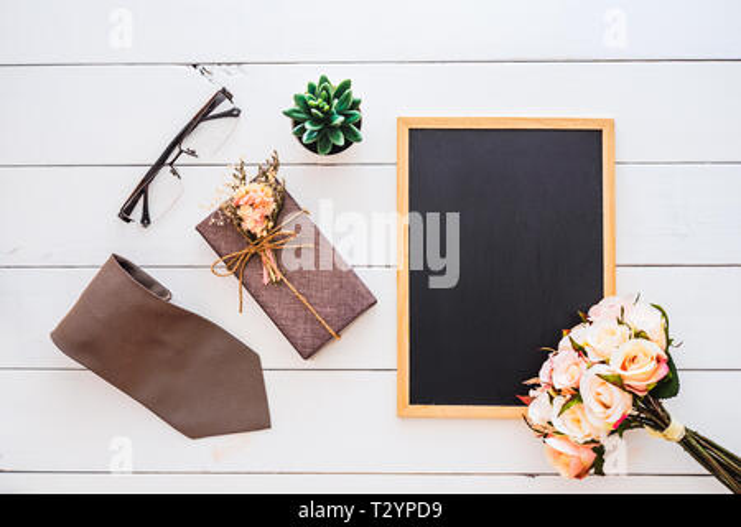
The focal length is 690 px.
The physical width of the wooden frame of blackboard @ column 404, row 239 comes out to twenty centimetres.
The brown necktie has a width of nine centimetres.
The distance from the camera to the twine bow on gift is fifty-nine centimetres.
